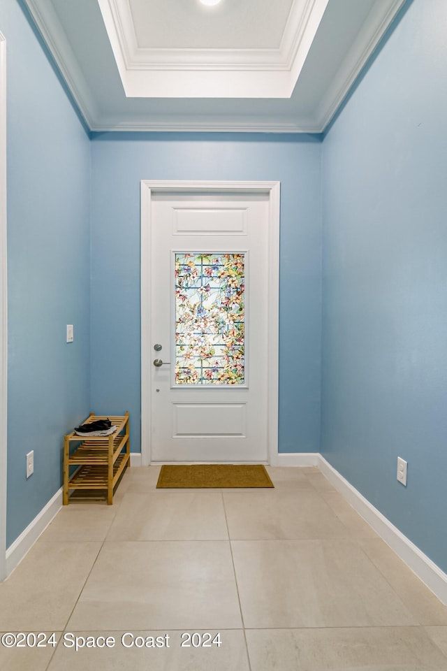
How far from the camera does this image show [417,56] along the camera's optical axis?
1804 millimetres

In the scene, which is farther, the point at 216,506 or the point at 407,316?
the point at 216,506

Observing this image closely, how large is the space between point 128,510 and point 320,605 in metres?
1.26

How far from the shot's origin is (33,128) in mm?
2037

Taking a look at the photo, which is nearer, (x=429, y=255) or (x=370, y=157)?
(x=429, y=255)

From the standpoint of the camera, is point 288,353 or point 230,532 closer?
point 230,532

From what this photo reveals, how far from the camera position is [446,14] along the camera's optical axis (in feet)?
5.19

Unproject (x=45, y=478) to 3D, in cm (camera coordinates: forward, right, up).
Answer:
(226, -98, -78)

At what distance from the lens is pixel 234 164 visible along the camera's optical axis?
125 inches

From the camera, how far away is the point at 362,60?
234 centimetres

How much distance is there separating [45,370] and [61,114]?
4.98 ft

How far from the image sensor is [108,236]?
3.16 m

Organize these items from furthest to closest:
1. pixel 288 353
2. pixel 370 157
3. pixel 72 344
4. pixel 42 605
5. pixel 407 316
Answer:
pixel 288 353 > pixel 72 344 > pixel 370 157 > pixel 407 316 > pixel 42 605

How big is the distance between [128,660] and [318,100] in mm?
3284

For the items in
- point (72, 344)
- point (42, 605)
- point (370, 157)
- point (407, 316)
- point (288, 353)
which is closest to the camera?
point (42, 605)

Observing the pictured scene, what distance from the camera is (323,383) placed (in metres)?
3.19

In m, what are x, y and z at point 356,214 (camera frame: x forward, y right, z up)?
(2.50, 0.81, 0.73)

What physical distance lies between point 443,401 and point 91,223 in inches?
105

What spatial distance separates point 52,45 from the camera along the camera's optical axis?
86.8 inches

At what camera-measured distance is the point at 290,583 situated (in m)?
1.75

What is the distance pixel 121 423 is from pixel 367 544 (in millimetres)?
1733

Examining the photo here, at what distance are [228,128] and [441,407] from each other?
2529 mm

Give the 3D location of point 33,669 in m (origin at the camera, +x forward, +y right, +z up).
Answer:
(1.31, -0.61, -1.06)
